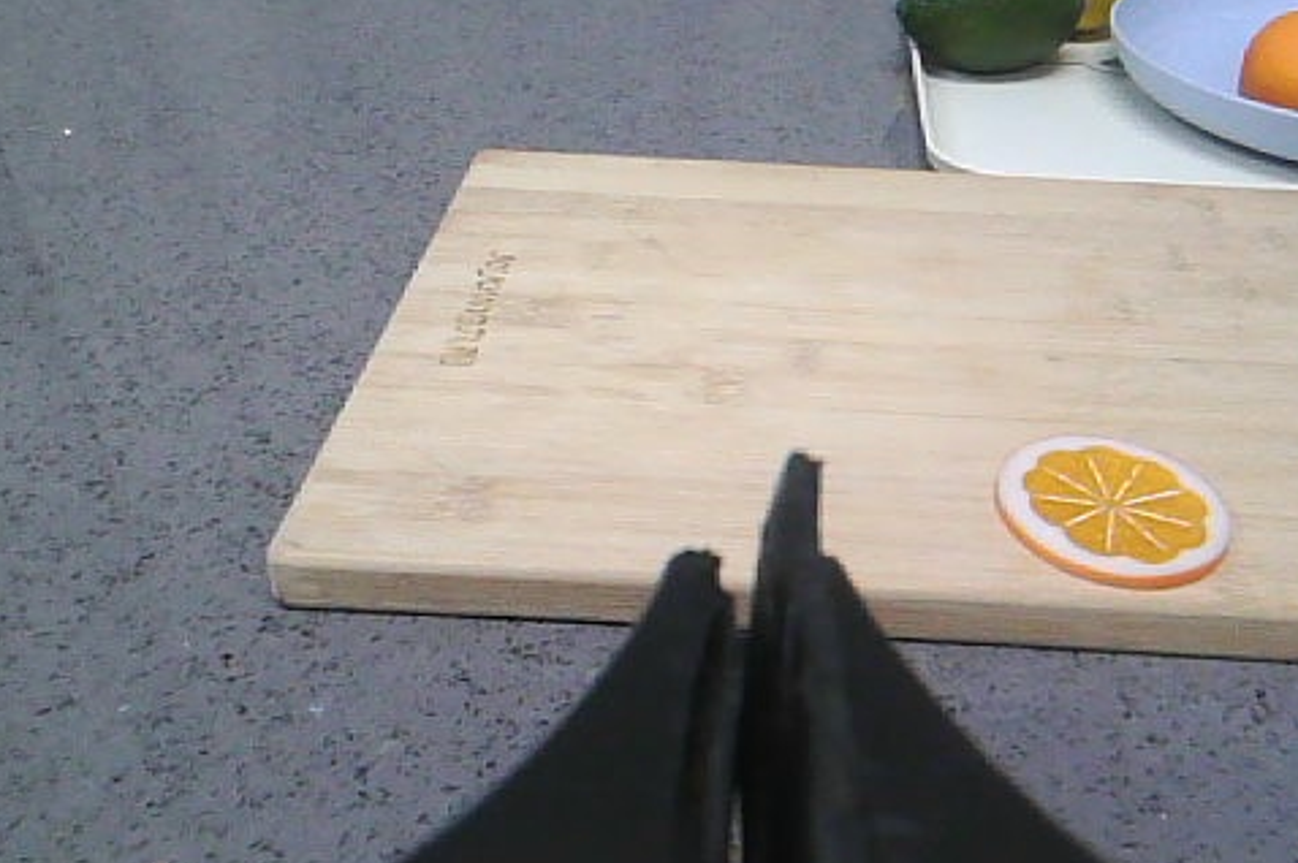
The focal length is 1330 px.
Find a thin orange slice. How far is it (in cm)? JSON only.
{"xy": [1117, 508], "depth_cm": 34.1}
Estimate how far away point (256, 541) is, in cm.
34.8
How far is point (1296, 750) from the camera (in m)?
0.302
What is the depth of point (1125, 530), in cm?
33.3
